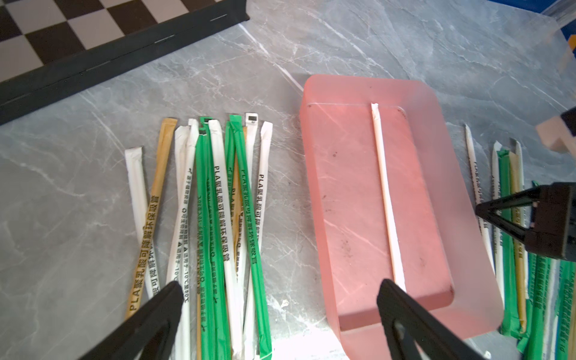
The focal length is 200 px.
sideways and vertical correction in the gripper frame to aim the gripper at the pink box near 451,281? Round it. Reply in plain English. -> The sideways and vertical offset from the gripper's axis to the pink box near 451,281 is 21 cm to the right and 13 cm down.
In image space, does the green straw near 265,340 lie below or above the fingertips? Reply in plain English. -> In the photo, the green straw near 265,340 is below the fingertips.
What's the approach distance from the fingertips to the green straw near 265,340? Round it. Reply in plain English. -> Around 4 cm forward.
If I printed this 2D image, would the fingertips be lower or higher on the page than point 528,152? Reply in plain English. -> The fingertips are lower in the 2D image.
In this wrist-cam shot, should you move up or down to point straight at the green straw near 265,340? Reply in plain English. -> It has to go down to point at the green straw near 265,340.
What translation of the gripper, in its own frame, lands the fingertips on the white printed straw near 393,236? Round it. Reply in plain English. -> The TCP reaches the white printed straw near 393,236 after a tool-frame translation of 13 cm to the right, 8 cm down and 12 cm forward.
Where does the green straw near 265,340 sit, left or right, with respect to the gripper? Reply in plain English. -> Left, as far as I can tell.
